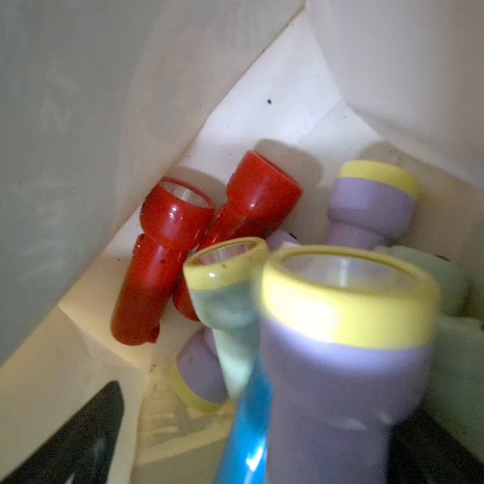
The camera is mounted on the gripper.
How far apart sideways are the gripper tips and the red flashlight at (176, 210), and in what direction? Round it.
4 centimetres to the left

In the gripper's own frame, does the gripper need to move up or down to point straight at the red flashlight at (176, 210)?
up

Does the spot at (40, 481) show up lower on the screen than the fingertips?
yes

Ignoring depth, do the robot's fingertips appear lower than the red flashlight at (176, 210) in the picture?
yes

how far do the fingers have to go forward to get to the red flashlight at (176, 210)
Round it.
10 centimetres

